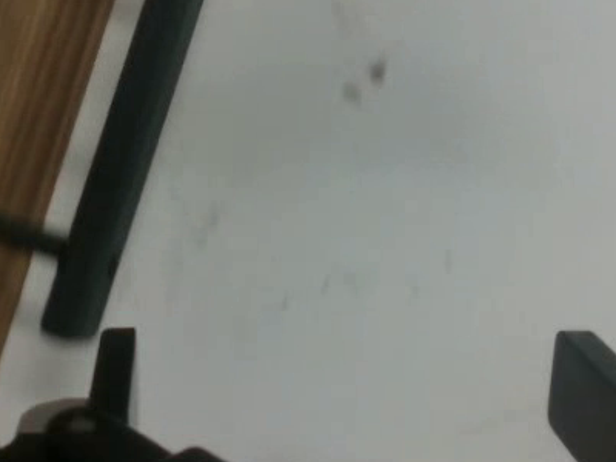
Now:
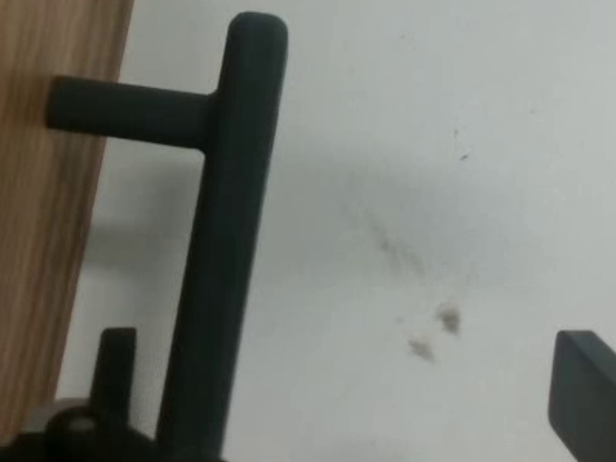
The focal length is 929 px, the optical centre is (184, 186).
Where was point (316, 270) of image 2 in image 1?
[281, 30]
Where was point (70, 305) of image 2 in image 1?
[94, 45]
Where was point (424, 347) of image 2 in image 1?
[354, 91]
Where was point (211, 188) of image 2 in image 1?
out of view
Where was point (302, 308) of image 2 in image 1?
[266, 58]
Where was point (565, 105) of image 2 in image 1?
out of view
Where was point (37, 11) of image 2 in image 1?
out of view
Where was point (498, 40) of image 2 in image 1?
out of view
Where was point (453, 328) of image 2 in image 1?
[379, 79]
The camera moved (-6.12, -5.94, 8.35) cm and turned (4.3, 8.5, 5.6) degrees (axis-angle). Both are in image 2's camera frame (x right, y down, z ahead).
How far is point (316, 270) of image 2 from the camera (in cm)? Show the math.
Match in image 1: (281, 30)
Lens distortion: small
Corrected for the turn = (281, 30) rotated by (-4.3, -8.5, -5.6) degrees = (131, 99)
Shift in x = 131 - 316 = -185 px
Pixels from centre = 131 - 184 = -53 px
Depth = (focal length · move right - pixels from centre · move ahead) / shift = (929 · (-6.12) - (-53) · 8.35) / (-185) = (-5685.48 - (-442.55)) / (-185) = -5242.93 / (-185) = 28.3 cm
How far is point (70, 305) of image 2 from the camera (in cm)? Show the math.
Match in image 1: (94, 45)
Lens distortion: small
Corrected for the turn = (94, 45) rotated by (-4.3, -8.5, -5.6) degrees = (-57, 129)
Shift in y = 129 - 305 = -176 px
Pixels from centre = 129 - 186 = -57 px
Depth = (focal length · move down - pixels from centre · move ahead) / shift = (929 · (-5.94) - (-57) · 8.35) / (-176) = (-5518.26 - (-475.95)) / (-176) = -5042.31 / (-176) = 28.6 cm
